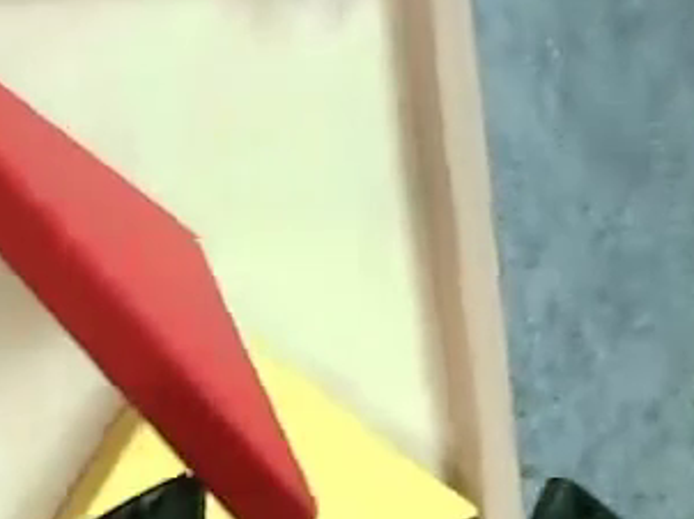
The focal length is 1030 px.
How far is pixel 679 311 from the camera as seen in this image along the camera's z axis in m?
0.260

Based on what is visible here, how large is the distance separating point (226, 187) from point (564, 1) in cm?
9.7

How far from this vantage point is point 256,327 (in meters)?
0.185

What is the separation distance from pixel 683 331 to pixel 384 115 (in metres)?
0.109

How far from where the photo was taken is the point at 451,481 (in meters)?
0.210

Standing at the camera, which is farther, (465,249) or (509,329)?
(509,329)

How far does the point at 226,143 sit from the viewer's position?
0.594 ft

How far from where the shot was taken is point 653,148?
25.4 centimetres

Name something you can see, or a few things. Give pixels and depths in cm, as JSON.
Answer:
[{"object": "square wooden tray", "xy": [460, 219], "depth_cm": 20.3}]

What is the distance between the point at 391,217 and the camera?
198 mm

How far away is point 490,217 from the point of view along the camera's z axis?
209 mm

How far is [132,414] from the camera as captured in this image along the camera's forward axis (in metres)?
0.166

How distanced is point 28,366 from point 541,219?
0.393 feet

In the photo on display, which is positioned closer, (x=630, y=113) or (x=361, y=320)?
(x=361, y=320)

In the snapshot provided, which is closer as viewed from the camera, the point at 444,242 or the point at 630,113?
the point at 444,242

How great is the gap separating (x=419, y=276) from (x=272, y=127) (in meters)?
0.043

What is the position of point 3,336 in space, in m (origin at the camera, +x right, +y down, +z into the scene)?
(-0.053, 0.012, 0.158)

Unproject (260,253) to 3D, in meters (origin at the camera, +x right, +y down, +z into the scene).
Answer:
(-0.015, -0.001, 0.185)
